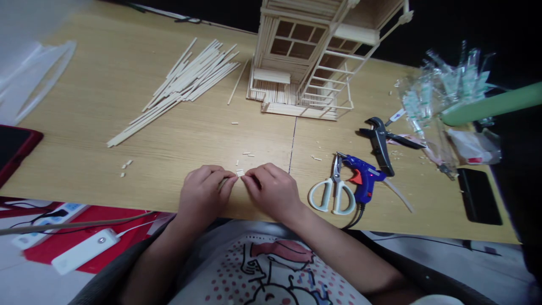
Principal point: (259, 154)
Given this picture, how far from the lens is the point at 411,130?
369 mm

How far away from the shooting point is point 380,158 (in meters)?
0.32

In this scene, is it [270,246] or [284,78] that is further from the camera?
[284,78]

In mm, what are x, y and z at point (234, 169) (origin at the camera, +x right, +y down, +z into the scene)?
(-50, 41, 273)

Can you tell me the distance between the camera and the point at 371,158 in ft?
1.07

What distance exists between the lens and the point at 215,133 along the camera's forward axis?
29.2cm

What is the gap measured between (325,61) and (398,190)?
1.544 feet

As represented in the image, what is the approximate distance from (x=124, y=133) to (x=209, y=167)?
0.21m

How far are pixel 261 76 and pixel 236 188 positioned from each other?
32.9 centimetres

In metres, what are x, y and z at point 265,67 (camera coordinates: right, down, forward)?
(0.015, -0.269, 0.312)

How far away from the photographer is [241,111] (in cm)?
31.6

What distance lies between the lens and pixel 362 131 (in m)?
0.33

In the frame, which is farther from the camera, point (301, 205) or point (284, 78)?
point (284, 78)

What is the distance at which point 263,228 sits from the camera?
0.982ft

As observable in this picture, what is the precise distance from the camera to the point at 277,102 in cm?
33.0

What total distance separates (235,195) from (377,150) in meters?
0.36

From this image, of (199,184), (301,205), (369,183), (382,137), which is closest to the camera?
(199,184)

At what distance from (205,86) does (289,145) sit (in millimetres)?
272

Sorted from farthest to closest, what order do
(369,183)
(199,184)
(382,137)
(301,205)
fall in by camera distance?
(382,137), (369,183), (301,205), (199,184)

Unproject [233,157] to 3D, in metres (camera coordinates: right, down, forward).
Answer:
(-0.052, 0.008, 0.281)

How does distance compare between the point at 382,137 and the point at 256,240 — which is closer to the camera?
the point at 256,240

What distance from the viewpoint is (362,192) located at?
28.3 centimetres

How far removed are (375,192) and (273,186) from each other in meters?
0.27
